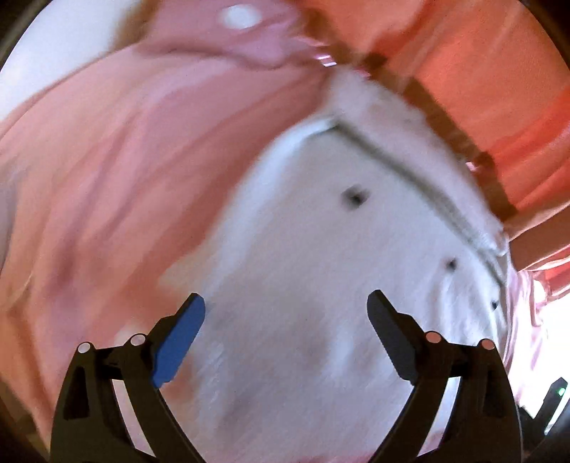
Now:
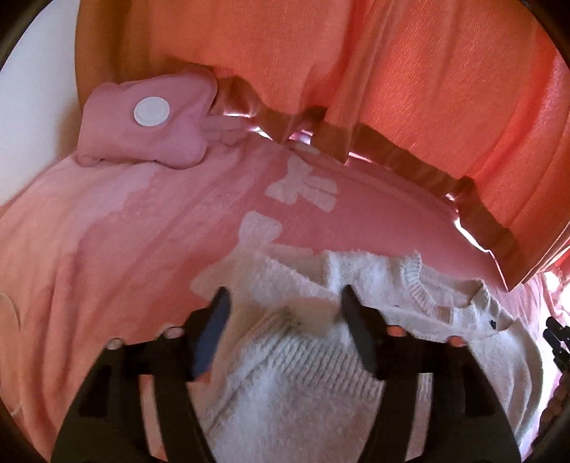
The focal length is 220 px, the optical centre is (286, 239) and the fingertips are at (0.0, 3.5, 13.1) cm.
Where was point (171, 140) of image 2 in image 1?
[254, 44]
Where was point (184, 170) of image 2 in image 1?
[257, 72]
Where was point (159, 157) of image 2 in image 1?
[238, 55]
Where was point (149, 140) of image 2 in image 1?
[231, 39]
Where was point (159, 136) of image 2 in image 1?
[242, 38]
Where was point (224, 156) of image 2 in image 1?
[293, 70]
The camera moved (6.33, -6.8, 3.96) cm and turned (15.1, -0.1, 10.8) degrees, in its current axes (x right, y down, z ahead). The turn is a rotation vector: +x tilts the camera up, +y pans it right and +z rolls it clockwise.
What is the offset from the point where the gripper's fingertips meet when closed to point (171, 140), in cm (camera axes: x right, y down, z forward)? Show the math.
Match in image 1: (254, 44)
Lens distortion: noticeable, but triangulation still works here
Without the rotation = (254, 44) rotated by (-15.1, 0.1, -10.8) degrees = (234, 137)
Disparity in x = 234 - 171 = 63 px
Pixels from centre = 234 - 286 = -52 px
Depth = (focal length * move right - pixels from centre * move ahead) / disparity = (220 * 6.33 - (-52) * 3.96) / 63 = (1392.6 - (-205.92)) / 63 = 1598.52 / 63 = 25.4 cm
Right of the camera ~ -16.0 cm
Down from the camera ~ -13.8 cm
From the fingertips = (right, down, depth) - fingertips = (-16.0, -13.8, 25.4) - (0.0, 3.5, 13.1) = (-16.0, -17.3, 12.3) cm
Between the fingers? no
